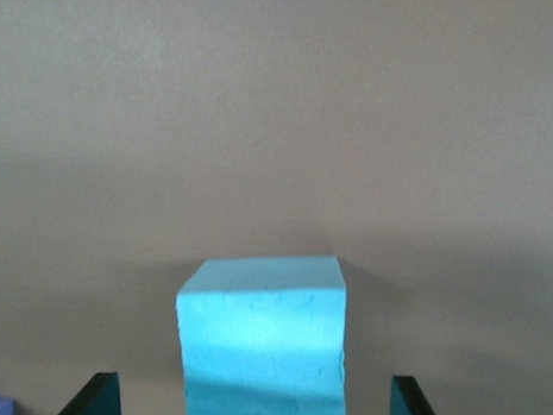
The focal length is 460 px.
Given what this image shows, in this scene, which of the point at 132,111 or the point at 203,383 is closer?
the point at 203,383

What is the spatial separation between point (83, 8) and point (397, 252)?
0.597 ft

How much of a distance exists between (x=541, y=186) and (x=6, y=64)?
0.829 ft

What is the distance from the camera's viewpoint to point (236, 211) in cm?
21.7

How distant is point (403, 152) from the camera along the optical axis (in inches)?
8.20

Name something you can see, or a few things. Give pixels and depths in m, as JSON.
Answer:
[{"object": "block", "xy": [263, 347], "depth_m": 0.165}]

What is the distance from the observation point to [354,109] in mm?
208

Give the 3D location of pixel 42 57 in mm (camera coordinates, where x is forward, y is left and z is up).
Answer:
(215, 108, 69)

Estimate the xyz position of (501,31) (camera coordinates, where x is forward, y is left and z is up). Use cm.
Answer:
(19.9, -9.9, 7.7)

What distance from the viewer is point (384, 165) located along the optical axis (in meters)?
0.21

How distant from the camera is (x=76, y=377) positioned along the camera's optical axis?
0.761ft

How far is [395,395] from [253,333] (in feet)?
0.17

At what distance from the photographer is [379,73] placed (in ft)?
0.67

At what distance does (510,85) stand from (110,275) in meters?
0.21

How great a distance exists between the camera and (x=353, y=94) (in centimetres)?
20.7

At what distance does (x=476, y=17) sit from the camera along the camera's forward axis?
0.654ft
